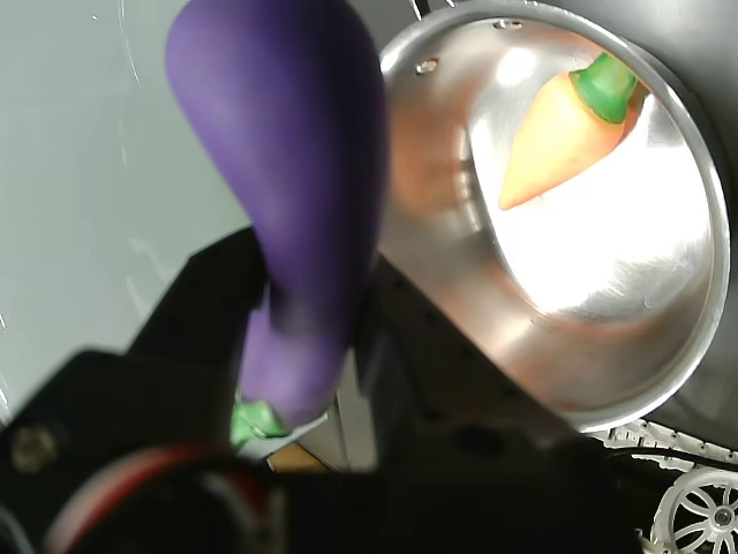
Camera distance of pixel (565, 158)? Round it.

25 centimeters

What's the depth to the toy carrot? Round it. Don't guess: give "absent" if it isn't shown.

23 centimeters

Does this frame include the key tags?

no

